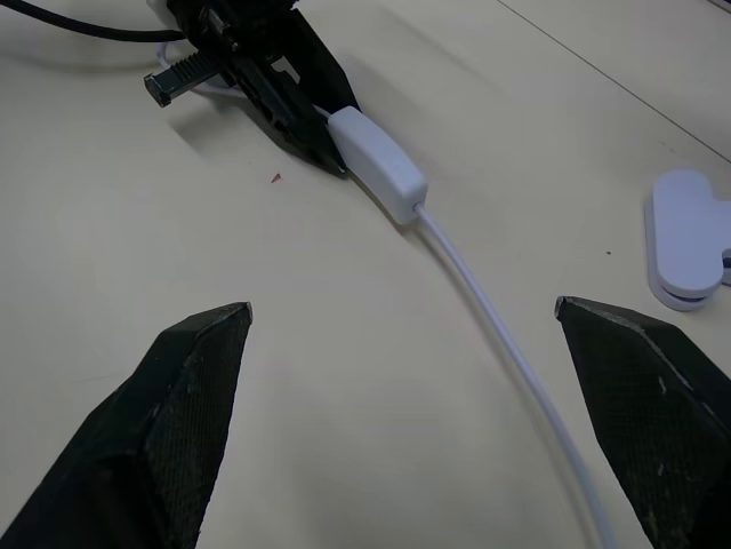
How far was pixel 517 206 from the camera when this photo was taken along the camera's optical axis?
0.757 feet

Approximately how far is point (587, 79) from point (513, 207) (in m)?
0.14

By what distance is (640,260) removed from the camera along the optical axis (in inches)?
8.84

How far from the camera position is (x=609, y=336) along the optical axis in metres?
0.08

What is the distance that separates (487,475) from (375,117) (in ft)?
0.62

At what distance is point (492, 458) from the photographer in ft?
0.54

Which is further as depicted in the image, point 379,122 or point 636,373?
point 379,122

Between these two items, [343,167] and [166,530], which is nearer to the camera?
[166,530]

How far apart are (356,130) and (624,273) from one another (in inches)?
5.79

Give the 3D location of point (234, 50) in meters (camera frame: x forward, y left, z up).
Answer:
(0.213, 0.062, 0.108)

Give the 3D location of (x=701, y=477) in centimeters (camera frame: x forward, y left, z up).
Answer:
(5.9, -4.5, -2.7)

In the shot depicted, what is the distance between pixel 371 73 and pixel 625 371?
242 millimetres

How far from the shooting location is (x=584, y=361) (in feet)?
0.30

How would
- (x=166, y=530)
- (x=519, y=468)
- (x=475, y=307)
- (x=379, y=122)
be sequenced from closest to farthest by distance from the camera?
(x=166, y=530), (x=519, y=468), (x=475, y=307), (x=379, y=122)

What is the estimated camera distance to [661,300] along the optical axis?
0.698ft

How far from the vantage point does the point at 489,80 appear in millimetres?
282

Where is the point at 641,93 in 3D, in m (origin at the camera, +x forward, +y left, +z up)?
(0.294, -0.184, 0.121)

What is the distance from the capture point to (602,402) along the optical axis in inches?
3.27

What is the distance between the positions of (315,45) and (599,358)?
0.667 feet

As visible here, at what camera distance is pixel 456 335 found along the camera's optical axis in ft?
0.62

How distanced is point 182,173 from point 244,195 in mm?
33

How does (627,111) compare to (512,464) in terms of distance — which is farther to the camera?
(627,111)

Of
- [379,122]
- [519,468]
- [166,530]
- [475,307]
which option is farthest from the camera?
[379,122]
